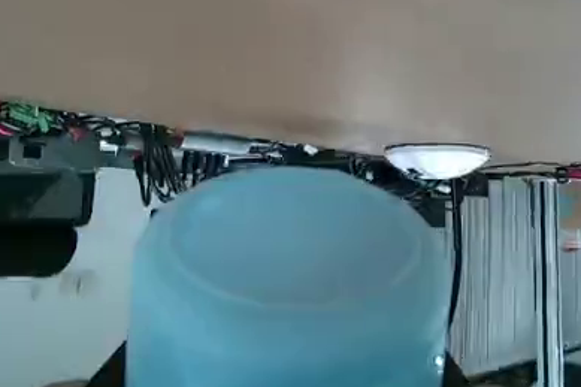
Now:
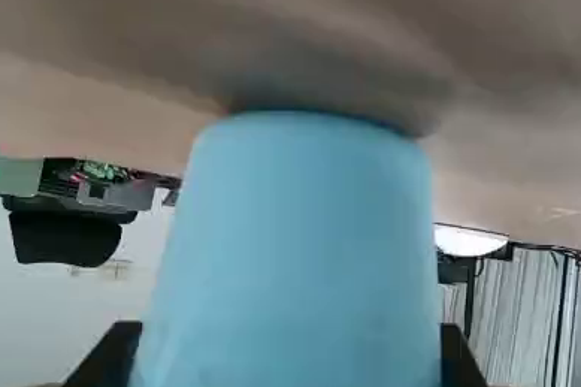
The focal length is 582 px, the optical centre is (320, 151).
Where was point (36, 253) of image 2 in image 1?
out of view
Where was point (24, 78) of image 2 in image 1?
out of view
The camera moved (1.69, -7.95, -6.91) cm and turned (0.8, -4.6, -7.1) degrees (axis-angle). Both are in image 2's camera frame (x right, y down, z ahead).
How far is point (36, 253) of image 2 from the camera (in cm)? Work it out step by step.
Match in image 1: out of view, so can't triangulate
Estimated depth ≈ 220.9 cm
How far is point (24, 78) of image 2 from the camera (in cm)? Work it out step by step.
Match in image 1: out of view, so can't triangulate
Estimated depth ≈ 15.3 cm
